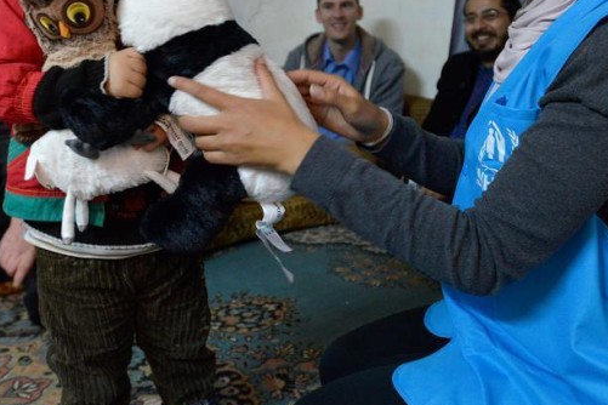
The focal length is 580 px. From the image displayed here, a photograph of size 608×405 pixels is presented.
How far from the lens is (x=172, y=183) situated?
38.6 inches

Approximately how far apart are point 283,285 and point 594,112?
1.57 m

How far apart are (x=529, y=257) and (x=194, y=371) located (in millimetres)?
761

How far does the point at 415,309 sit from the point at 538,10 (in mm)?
742

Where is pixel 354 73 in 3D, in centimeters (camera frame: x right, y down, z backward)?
(28, -70, -306)

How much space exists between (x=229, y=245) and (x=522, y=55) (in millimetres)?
1792

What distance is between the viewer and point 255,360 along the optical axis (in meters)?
1.68

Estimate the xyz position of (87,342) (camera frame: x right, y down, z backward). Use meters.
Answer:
(-0.38, 0.25, -1.11)

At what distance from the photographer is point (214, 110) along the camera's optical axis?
86cm

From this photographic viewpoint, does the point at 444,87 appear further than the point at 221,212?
Yes

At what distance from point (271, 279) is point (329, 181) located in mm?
1429

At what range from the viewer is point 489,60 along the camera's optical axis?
2460mm

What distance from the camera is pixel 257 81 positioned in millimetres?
886

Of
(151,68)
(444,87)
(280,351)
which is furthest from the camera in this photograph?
(444,87)

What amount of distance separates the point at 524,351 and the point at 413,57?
2.62m

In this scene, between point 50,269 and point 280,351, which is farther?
point 280,351

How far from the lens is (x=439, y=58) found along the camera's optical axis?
10.3 feet

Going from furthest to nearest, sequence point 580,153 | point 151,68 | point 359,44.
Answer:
point 359,44, point 151,68, point 580,153

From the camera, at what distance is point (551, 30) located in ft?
2.69

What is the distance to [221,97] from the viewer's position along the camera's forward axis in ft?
2.76

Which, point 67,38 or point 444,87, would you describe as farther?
point 444,87

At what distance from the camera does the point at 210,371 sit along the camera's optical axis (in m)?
1.27

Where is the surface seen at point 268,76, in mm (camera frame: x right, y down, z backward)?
(-53, -195, -890)
